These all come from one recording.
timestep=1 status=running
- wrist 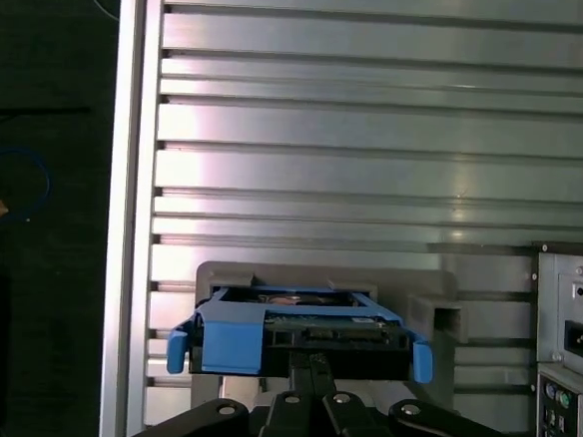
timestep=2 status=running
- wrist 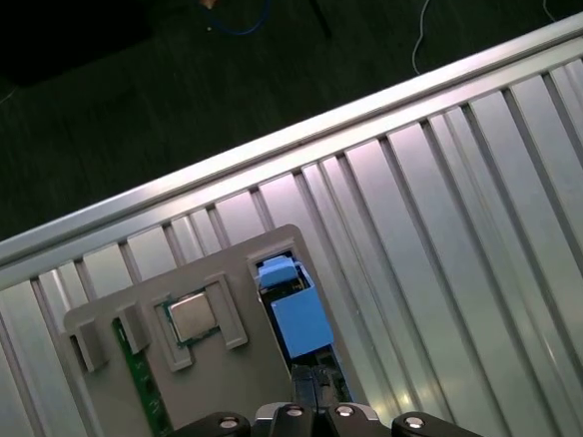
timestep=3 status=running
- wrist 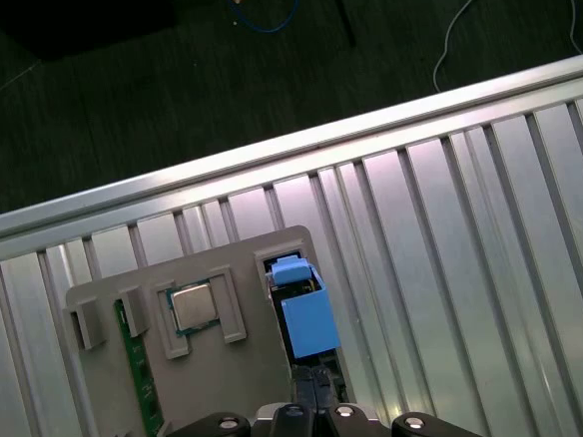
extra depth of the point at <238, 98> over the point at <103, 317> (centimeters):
81.6
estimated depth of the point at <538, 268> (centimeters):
33.8
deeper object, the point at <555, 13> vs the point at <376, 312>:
point at <555, 13>
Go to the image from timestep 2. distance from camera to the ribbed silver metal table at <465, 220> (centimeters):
33.9
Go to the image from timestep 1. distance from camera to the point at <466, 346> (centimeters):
33.9
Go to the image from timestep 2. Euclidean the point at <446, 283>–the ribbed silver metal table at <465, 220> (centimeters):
5.7
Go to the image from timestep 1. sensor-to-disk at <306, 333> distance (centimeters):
18.0
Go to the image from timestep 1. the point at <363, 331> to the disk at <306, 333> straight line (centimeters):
2.7
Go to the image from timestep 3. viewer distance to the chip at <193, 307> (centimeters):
31.0
